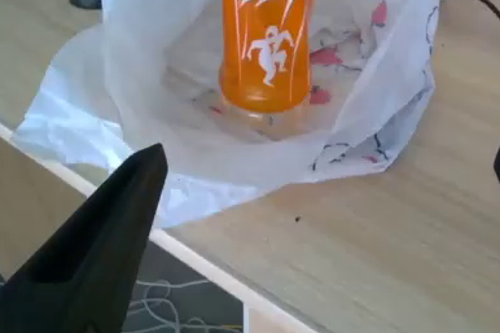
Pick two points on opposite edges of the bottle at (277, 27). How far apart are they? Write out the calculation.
Physical span ≈ 5.5 cm
Edge pixels: (223, 27), (308, 27)
Span in the image = 308 - 223 = 85 px
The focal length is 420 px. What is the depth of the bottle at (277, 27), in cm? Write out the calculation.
Depth = focal length · physical span / span in the image = 420 · 5.5 / 85 = 27.2 cm
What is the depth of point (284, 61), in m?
0.280
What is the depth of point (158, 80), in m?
0.322
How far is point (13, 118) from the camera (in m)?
0.335
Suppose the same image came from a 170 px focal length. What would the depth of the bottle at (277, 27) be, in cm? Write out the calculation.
Depth = focal length · physical span / span in the image = 170 · 5.5 / 85 = 11.0 cm
